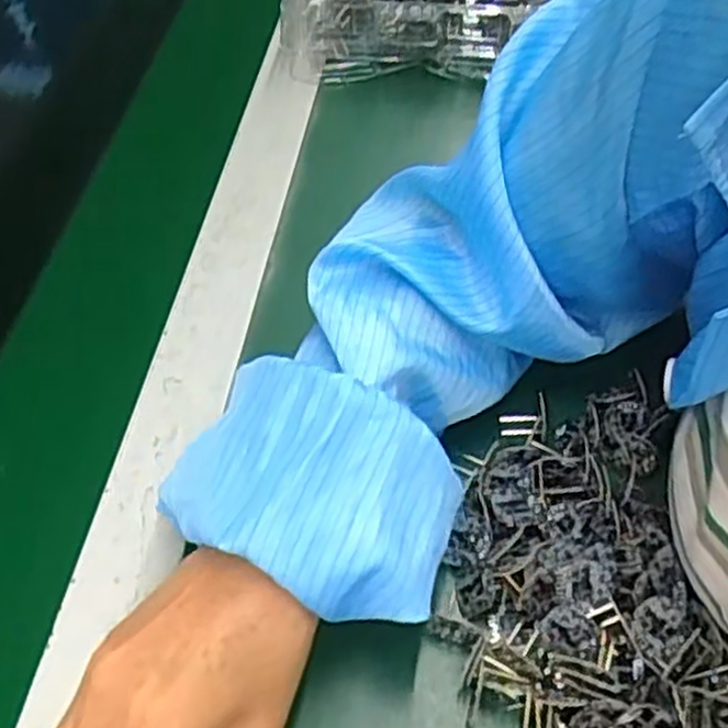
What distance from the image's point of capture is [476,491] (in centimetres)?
40.4

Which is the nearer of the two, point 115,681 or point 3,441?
point 115,681

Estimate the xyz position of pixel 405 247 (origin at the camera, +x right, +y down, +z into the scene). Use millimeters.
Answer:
(20, -57, 401)

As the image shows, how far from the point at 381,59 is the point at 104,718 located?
0.475 metres

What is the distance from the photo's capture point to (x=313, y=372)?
34.0 centimetres

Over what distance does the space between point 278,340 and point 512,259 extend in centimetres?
16.6

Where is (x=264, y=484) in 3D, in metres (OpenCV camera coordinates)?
(-0.038, 0.046, 0.326)

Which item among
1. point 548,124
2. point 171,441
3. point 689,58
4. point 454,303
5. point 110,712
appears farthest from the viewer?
point 171,441

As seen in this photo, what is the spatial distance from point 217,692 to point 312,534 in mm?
61

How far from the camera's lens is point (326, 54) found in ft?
1.998

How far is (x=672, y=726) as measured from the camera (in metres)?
0.344

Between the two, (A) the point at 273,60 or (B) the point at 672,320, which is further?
(A) the point at 273,60

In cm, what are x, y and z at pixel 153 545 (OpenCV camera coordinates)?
(-10.0, 8.5, 40.4)

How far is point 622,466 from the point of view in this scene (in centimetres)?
41.7

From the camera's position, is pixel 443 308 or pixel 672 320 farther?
pixel 672 320

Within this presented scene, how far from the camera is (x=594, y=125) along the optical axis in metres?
0.303

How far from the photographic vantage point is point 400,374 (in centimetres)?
37.1

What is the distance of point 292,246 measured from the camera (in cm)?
50.9

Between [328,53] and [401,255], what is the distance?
0.939 feet

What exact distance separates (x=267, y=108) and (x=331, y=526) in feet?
1.220

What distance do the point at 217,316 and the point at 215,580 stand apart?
19.7cm

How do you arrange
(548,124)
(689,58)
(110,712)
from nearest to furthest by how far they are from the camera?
(689,58), (110,712), (548,124)

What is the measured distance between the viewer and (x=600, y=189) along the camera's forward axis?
31.7cm
